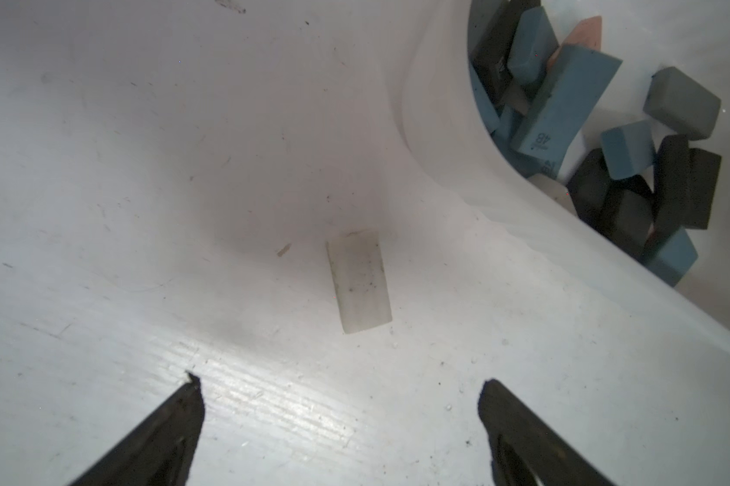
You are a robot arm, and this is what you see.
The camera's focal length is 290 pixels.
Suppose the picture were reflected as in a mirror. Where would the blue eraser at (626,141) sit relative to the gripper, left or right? Left.
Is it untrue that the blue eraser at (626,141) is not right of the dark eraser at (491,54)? Yes.
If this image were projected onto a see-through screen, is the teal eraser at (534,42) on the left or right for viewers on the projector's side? Right.
